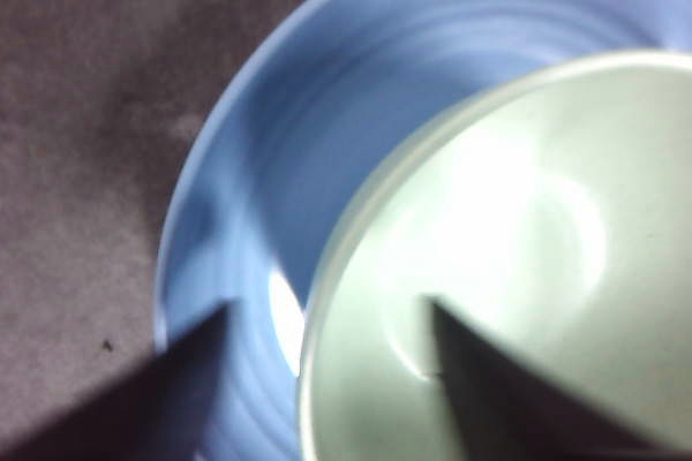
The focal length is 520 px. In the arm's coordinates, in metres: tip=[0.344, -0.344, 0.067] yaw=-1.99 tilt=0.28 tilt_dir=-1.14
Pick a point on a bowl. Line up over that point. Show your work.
Bowl: pixel (506, 254)
Where the gripper would land: (314, 267)
Error right in the image ≈ 0.061 m
Error up in the image ≈ 0.002 m
Image right, in the arm's axes = (cos(yaw), sin(yaw)) = (cos(-1.99), sin(-1.99)) = (-0.407, -0.913)
Image up, in the arm's axes = (-sin(yaw), cos(yaw)) = (0.913, -0.407)
Move = error right × image right + error up × image up = 0.061 × (-0.407, -0.913) + 0.002 × (0.913, -0.407) = (-0.023, -0.057) m
Target = tip + move = (0.344, -0.344) + (-0.023, -0.057) = (0.321, -0.401) m
Length of the move = √((-0.023)² + (-0.057)²) = 0.061 m
Lined up before moving (within 0.02 m)? 0.061 ≥ 0.02, so no
